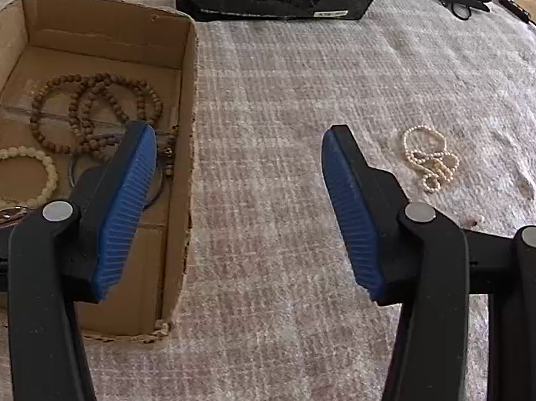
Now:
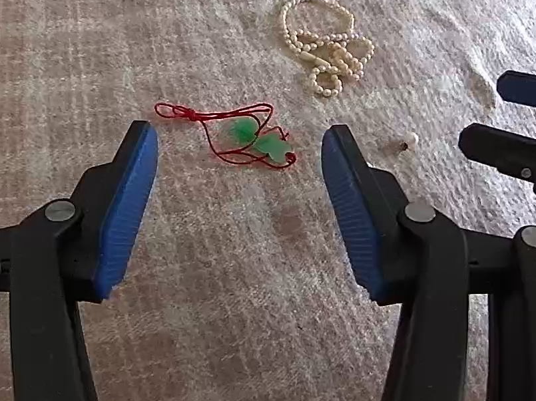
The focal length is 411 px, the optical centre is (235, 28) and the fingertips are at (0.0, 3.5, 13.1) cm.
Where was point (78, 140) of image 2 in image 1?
[292, 218]
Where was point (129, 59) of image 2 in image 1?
[316, 168]
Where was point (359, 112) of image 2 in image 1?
[449, 202]
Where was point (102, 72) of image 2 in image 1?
[300, 175]
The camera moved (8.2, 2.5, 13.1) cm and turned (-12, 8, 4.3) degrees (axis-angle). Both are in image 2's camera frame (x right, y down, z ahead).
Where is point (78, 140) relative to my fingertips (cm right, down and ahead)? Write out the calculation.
In image 1: (292, 218)
Lens distortion: too large to triangulate
Depth by eye ≈ 17.5 cm
Right of the camera ≈ -7.3 cm
Down from the camera ≈ 5.2 cm
Offset = (right, down, depth) − fingertips = (-7.3, 5.2, 17.5) − (0.0, 3.5, 13.1) = (-7.3, 1.7, 4.4) cm
Would closing now pinch that exact spot? no
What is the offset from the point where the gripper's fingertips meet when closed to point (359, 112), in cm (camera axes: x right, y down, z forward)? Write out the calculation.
In image 1: (449, 202)
Lens distortion: too large to triangulate
Depth by eye ≈ 21.9 cm
Right of the camera ≈ 6.9 cm
Down from the camera ≈ 4.7 cm
Offset = (right, down, depth) − fingertips = (6.9, 4.7, 21.9) − (0.0, 3.5, 13.1) = (6.9, 1.2, 8.8) cm
Would closing now pinch that exact spot? no
